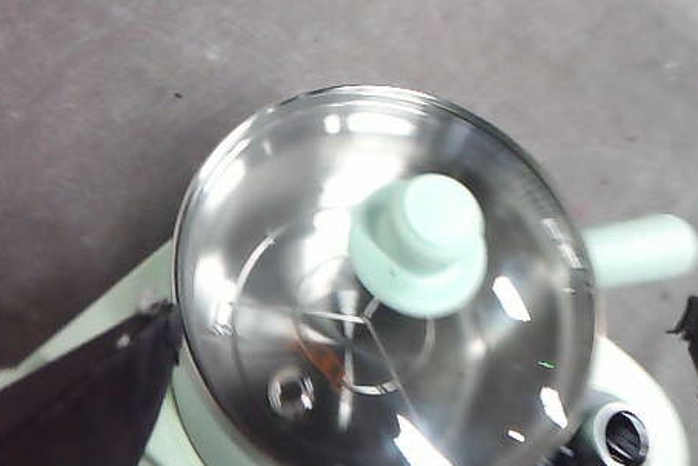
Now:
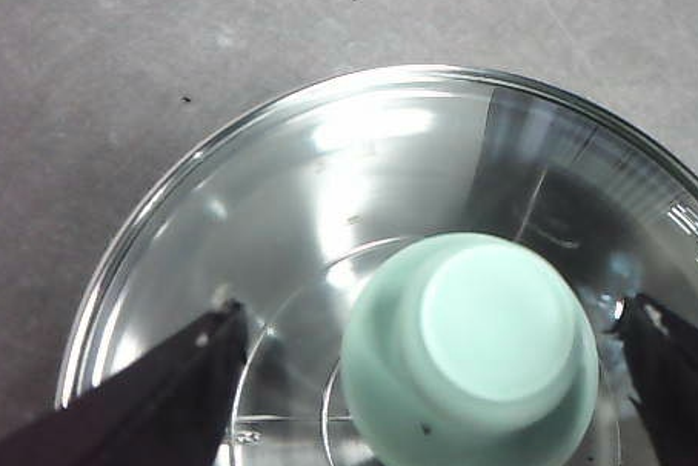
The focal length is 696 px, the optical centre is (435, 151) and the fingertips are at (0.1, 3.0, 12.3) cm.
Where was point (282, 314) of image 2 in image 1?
[277, 235]
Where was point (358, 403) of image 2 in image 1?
[353, 261]
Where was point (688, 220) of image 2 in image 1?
[541, 208]
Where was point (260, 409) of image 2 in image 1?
[257, 290]
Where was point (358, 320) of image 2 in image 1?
[357, 219]
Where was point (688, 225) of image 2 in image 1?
[541, 211]
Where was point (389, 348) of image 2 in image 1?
[377, 230]
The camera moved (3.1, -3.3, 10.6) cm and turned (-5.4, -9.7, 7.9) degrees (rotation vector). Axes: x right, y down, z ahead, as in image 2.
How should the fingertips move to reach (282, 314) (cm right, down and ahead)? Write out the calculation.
Match in image 1: (277, 235)
Lens distortion: small
Without the rotation = (277, 235) rotated by (5.4, 9.7, -7.9) degrees = (406, 180)
Parallax in y = 180 - 314 = -134 px
Pixels from centre = 180 - 151 = 29 px
Depth = (focal length * move down - pixels from centre * move ahead) / parallax = (696 * (-3.3) - 29 * 10.6) / (-134) = (-2296.8 - 307.4) / (-134) = -2604.2 / (-134) = 19.4 cm
Right of the camera = (x - centre x) * depth / focal length = (282 - 435) * 19.4 / 696 = -4.3 cm
Down from the camera = (y - centre y) * depth / focal length = (314 - 151) * 19.4 / 696 = 4.5 cm
Offset = (right, down, depth) - fingertips = (-4.3, 4.5, 19.4) - (0.1, 3.0, 12.3) = (-4.4, 1.5, 7.1) cm
Is that point where the fingertips would close? no
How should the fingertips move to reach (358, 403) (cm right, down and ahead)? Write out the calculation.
Match in image 1: (353, 261)
Lens distortion: small
Without the rotation = (353, 261) rotated by (5.4, 9.7, -7.9) degrees = (482, 196)
Parallax in y = 196 - 403 = -207 px
Pixels from centre = 196 - 151 = 45 px
Depth = (focal length * move down - pixels from centre * move ahead) / parallax = (696 * (-3.3) - 45 * 10.6) / (-207) = (-2296.8 - 477) / (-207) = -2773.8 / (-207) = 13.4 cm
Right of the camera = (x - centre x) * depth / focal length = (358 - 435) * 13.4 / 696 = -1.5 cm
Down from the camera = (y - centre y) * depth / focal length = (403 - 151) * 13.4 / 696 = 4.9 cm
Offset = (right, down, depth) - fingertips = (-1.5, 4.9, 13.4) - (0.1, 3.0, 12.3) = (-1.6, 1.9, 1.1) cm
Is that point where the fingertips would close? no
